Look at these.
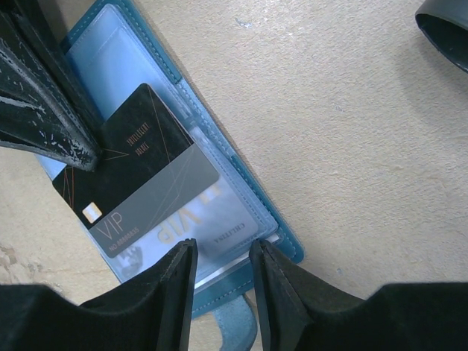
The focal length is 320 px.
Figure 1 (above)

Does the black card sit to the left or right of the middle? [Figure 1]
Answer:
Left
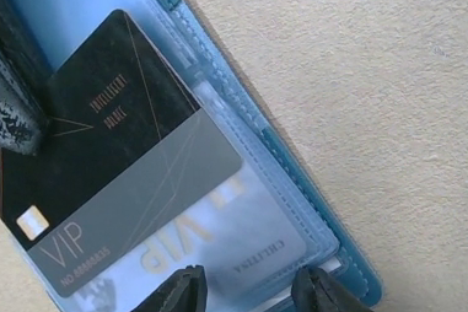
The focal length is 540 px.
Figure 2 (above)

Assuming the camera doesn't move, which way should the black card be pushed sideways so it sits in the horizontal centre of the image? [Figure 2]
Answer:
Right
